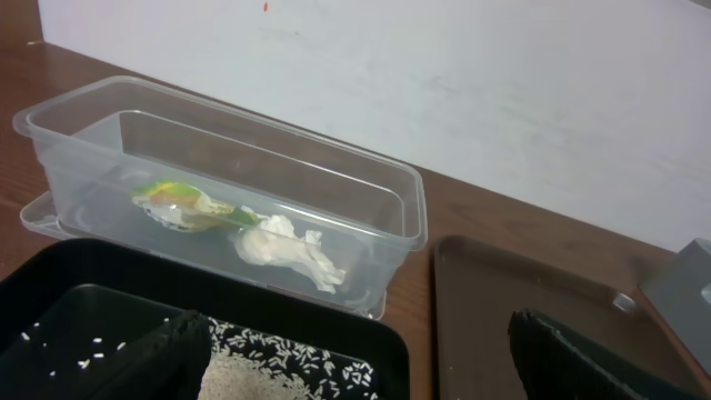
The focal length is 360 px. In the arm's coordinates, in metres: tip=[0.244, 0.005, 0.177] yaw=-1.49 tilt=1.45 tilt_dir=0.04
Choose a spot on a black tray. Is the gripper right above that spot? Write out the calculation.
Black tray: at (92, 288)
Where the gripper would land: below the image
Offset right in the image ≈ -0.150 m
Offset up in the image ≈ 0.129 m
Image right, in the arm's axes = (cos(yaw), sin(yaw)) = (cos(-1.49), sin(-1.49)) = (0.081, -0.997)
Image up, in the arm's axes = (-sin(yaw), cos(yaw)) = (0.997, 0.081)
Move = offset right × image right + offset up × image up = -0.150 × (0.081, -0.997) + 0.129 × (0.997, 0.081) = (0.116, 0.160) m
Goal = tip + move = (0.244, 0.005) + (0.116, 0.160) = (0.360, 0.165) m
Length of the move = √(0.116² + 0.160²) = 0.198 m
Lined up (within 0.02 m)? 0.198 ≥ 0.02, so no
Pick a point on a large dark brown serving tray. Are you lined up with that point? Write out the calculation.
Large dark brown serving tray: at (492, 283)
Where the gripper would land: below the image
Offset right in the image ≈ 0.226 m
Offset up in the image ≈ 0.239 m
Image right, in the arm's axes = (cos(yaw), sin(yaw)) = (cos(-1.49), sin(-1.49)) = (0.081, -0.997)
Image up, in the arm's axes = (-sin(yaw), cos(yaw)) = (0.997, 0.081)
Move = offset right × image right + offset up × image up = 0.226 × (0.081, -0.997) + 0.239 × (0.997, 0.081) = (0.257, -0.206) m
Goal = tip + move = (0.244, 0.005) + (0.257, -0.206) = (0.501, -0.201) m
Length of the move = √(0.257² + (-0.206)²) = 0.329 m
Lined up (within 0.02 m)? 0.329 ≥ 0.02, so no
